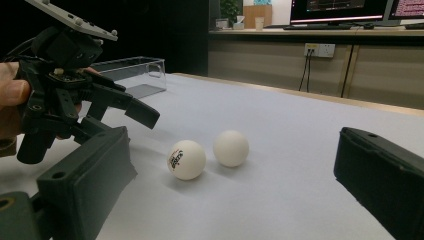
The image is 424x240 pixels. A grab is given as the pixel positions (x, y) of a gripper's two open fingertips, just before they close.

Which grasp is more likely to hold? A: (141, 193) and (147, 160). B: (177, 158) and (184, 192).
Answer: B

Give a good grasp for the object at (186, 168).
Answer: [[161, 175], [213, 167]]

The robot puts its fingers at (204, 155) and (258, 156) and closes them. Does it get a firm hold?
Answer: Yes

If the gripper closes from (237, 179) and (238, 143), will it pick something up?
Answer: Yes

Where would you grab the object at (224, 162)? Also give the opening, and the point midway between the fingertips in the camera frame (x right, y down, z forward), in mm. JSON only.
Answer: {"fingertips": [[201, 152], [264, 162]], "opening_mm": 72, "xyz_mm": [23, 42, 244]}

